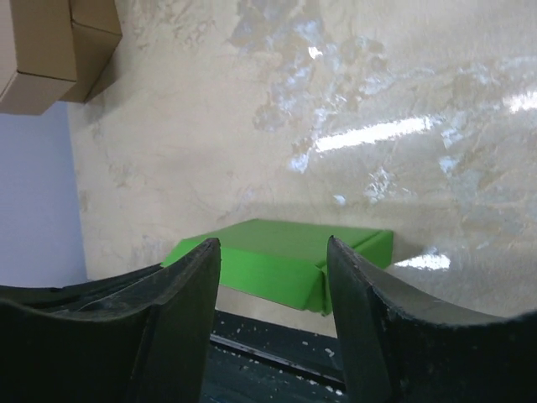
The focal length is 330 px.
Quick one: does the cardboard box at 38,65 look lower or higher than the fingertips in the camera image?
Higher.
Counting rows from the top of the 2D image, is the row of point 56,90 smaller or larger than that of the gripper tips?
Smaller.
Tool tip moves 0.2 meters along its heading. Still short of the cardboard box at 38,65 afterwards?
Yes.
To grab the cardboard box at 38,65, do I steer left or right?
Left.
